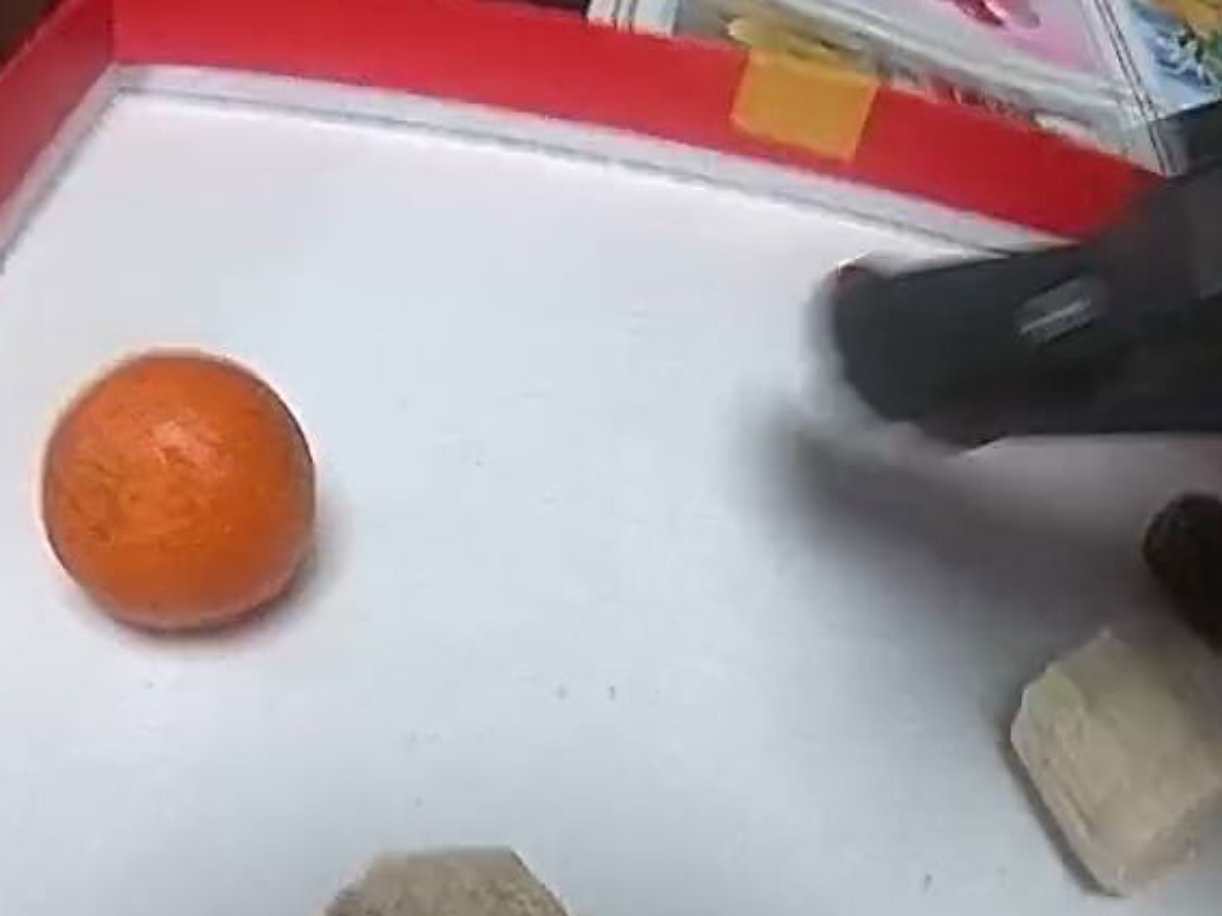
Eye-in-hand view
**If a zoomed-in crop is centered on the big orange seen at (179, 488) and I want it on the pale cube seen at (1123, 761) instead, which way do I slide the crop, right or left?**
Right.

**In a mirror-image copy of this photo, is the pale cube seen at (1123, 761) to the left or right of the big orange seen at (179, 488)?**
Left.

